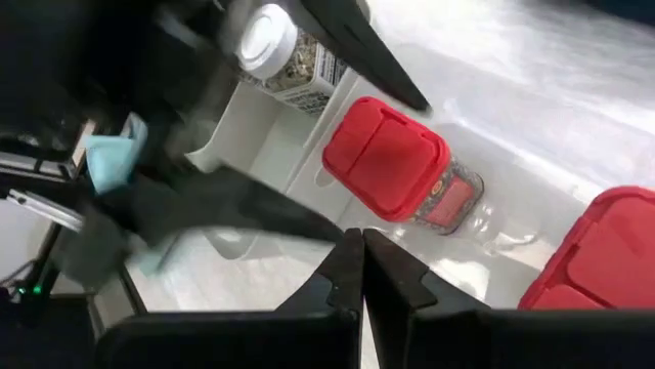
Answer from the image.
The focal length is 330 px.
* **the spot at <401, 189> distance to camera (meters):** 0.156
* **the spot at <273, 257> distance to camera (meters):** 0.315
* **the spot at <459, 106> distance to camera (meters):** 0.238
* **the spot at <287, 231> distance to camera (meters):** 0.142
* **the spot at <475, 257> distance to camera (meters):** 0.211
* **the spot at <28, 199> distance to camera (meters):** 0.529
